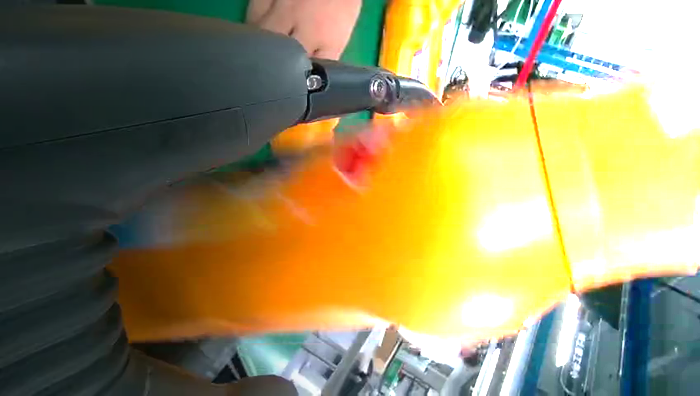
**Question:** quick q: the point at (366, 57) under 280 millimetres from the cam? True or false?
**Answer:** False.

